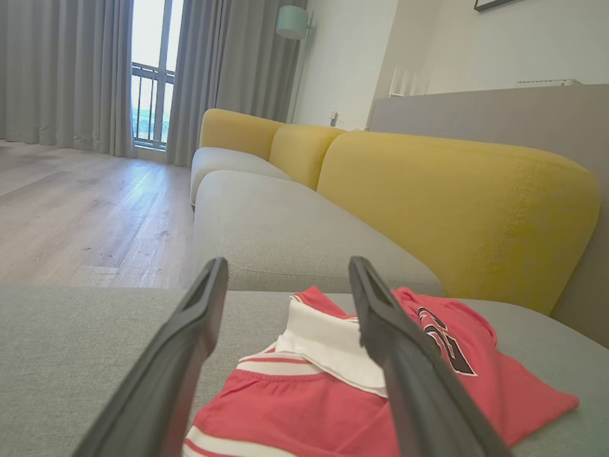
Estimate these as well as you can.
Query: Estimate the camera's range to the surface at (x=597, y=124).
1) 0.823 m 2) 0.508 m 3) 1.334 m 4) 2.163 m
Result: 1) 0.823 m
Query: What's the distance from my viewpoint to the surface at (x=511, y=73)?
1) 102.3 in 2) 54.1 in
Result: 2) 54.1 in
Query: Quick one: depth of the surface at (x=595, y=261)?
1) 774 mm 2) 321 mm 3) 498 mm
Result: 1) 774 mm
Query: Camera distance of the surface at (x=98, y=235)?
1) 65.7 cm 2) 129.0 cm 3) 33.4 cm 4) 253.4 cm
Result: 2) 129.0 cm
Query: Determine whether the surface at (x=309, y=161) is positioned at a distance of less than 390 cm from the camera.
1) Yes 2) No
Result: 1) Yes
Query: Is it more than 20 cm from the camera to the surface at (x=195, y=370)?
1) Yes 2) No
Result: 2) No
